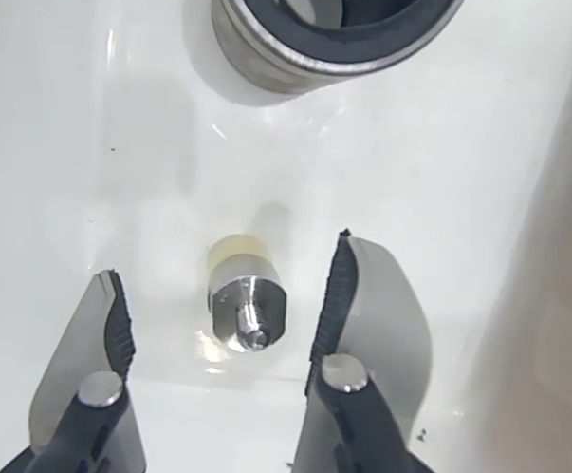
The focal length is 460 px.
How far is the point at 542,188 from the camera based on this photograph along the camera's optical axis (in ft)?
0.595

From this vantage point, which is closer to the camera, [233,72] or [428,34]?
[428,34]

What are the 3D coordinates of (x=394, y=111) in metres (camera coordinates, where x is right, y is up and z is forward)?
(0.037, 0.044, 0.167)

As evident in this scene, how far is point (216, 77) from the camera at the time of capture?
15.4cm

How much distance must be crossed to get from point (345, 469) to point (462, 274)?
133 millimetres

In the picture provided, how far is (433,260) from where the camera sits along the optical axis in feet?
0.609

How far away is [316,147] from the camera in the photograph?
0.166m

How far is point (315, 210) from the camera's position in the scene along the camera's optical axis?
6.80 inches

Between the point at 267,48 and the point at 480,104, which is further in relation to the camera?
the point at 480,104

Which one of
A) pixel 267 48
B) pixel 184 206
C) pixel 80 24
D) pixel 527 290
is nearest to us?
pixel 267 48

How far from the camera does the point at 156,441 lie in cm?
17.8

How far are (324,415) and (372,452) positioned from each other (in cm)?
1.1

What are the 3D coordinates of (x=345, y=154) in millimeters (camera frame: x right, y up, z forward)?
(21, 29, 169)

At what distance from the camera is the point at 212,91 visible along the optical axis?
15.5 cm

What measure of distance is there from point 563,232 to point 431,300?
5.4cm

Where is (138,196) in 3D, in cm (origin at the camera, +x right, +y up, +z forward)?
(-5.4, 1.4, 16.1)

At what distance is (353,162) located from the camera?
170 millimetres

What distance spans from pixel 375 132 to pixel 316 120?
0.022 metres

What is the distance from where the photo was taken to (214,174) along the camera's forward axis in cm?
16.4

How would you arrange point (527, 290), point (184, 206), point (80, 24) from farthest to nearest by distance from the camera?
point (527, 290) → point (184, 206) → point (80, 24)

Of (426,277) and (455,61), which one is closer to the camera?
(455,61)

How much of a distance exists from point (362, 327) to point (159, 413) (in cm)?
11.9

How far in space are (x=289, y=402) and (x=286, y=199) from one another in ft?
0.292
